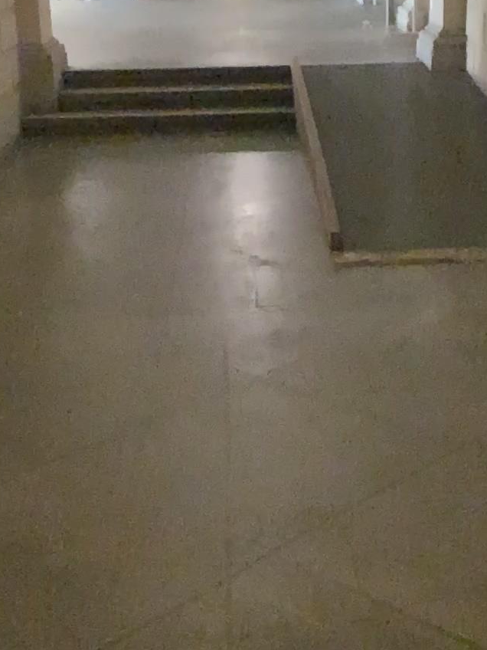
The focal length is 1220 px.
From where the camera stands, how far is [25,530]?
3126mm

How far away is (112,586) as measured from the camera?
2856 mm

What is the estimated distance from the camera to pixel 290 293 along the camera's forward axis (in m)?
4.91

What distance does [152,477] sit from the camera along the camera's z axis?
133 inches

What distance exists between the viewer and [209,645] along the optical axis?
8.61ft

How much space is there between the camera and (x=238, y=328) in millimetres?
4536

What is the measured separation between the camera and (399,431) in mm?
3636

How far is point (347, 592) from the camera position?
280 centimetres
